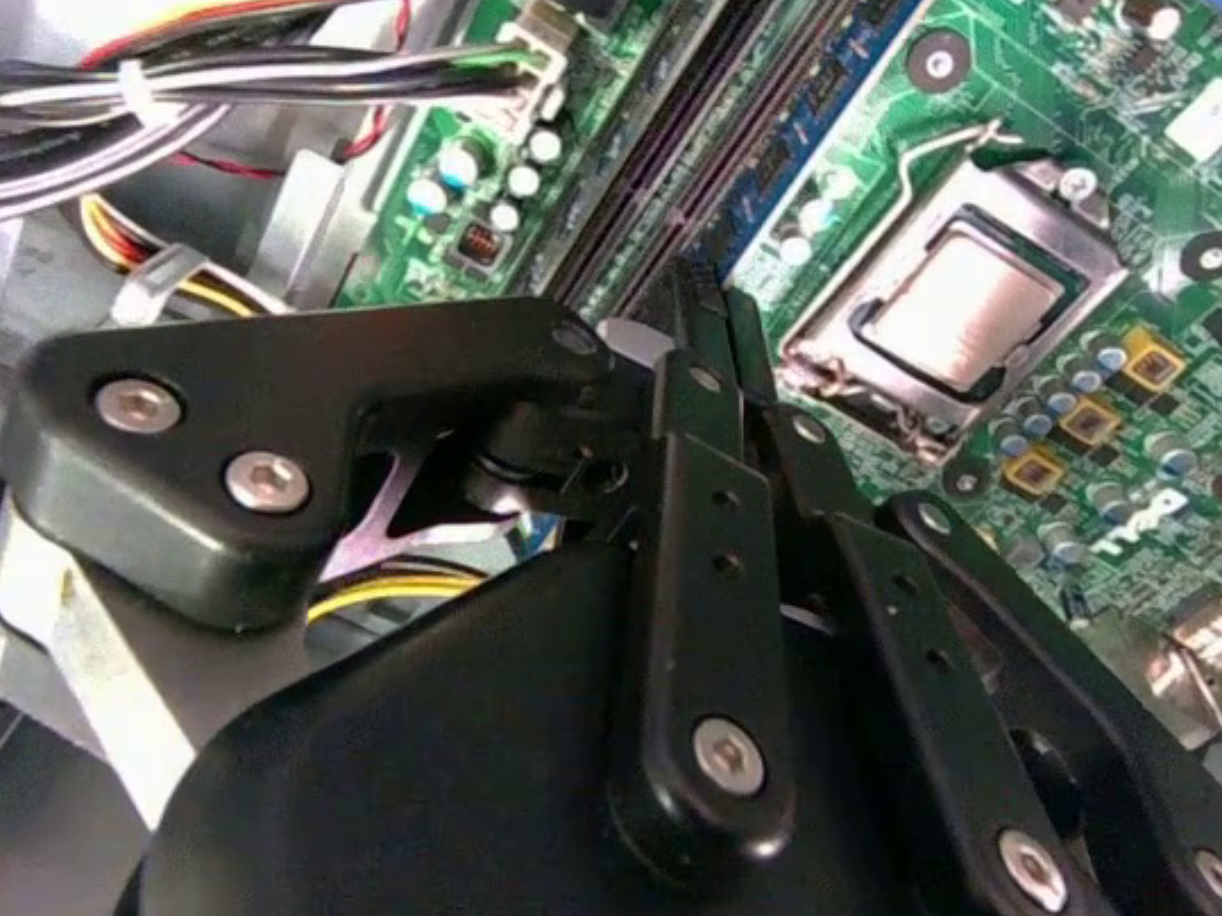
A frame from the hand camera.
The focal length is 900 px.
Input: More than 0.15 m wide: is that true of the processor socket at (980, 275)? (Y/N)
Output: N
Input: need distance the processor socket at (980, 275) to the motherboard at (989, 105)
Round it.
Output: Around 0.03 m
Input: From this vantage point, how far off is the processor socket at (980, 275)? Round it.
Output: Around 0.19 m
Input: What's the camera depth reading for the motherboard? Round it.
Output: Around 0.17 m
